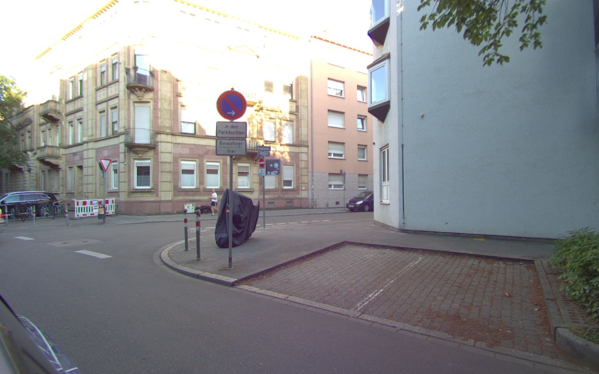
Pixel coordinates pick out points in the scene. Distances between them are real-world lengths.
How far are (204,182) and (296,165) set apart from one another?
7704mm

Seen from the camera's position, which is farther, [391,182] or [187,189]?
[187,189]

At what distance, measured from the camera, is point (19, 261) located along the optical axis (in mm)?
6812

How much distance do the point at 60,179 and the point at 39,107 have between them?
8.78 metres

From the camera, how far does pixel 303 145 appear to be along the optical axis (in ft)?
84.7

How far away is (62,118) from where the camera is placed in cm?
2539

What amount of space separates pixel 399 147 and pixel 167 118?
51.2 ft

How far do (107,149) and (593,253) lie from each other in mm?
24285

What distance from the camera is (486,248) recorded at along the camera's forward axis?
7446 millimetres

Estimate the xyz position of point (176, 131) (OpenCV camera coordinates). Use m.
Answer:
(-8.06, -3.53, 20.45)

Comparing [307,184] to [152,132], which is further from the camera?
[307,184]

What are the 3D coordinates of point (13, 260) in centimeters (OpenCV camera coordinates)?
(-627, 158, 680)

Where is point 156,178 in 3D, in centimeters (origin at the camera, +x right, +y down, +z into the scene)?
(-901, -52, 1974)

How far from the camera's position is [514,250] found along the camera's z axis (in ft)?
23.5

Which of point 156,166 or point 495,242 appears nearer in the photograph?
point 495,242

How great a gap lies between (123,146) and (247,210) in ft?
48.6

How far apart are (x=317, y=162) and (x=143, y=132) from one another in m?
13.5

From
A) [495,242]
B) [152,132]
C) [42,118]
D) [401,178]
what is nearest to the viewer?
[495,242]

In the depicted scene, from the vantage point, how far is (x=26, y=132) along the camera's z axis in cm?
3038

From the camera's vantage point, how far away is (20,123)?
104 ft

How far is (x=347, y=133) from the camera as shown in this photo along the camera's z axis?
2862 centimetres

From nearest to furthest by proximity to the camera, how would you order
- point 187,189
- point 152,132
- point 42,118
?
1. point 152,132
2. point 187,189
3. point 42,118

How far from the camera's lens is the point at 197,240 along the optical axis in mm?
9700
